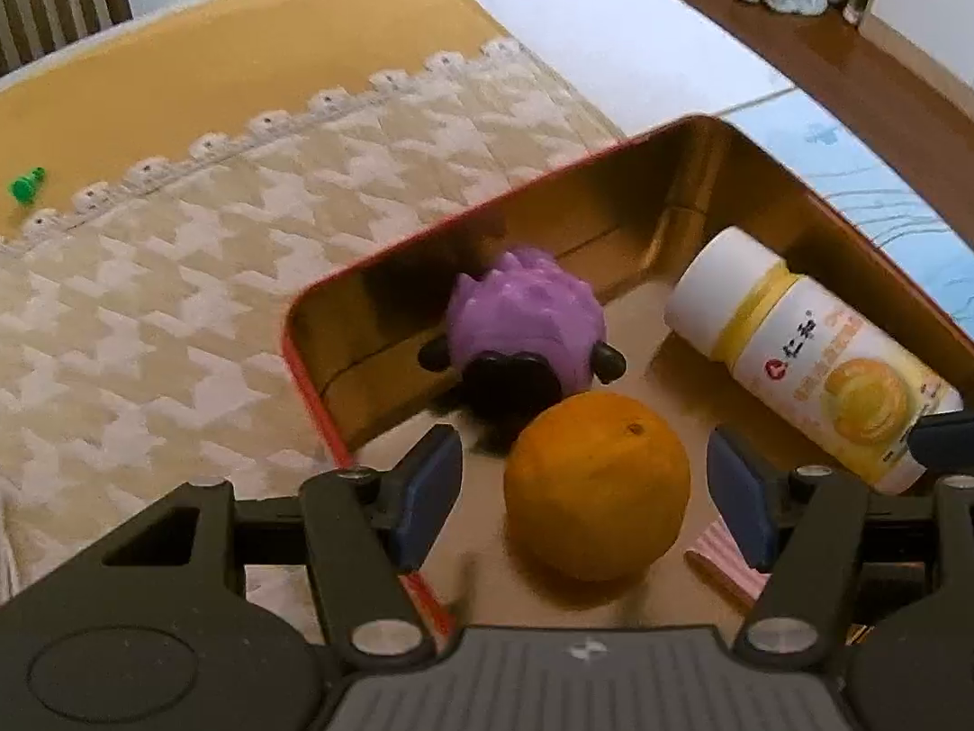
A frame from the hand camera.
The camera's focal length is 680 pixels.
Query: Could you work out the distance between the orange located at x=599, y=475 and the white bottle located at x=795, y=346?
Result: 8.2cm
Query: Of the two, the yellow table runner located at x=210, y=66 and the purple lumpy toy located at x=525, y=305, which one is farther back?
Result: the yellow table runner
